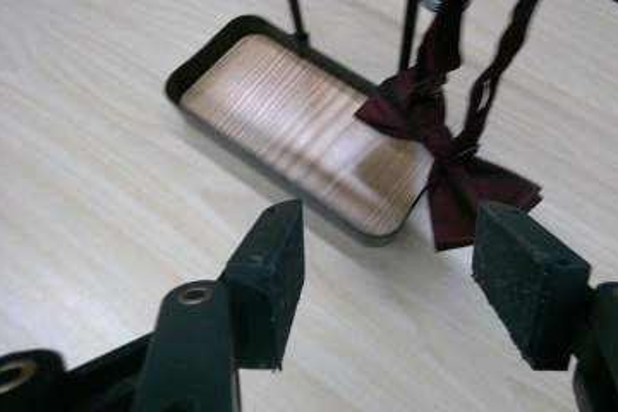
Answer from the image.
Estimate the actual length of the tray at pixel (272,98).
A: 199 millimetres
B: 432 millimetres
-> A
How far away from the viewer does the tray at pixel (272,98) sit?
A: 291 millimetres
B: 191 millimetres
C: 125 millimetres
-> A
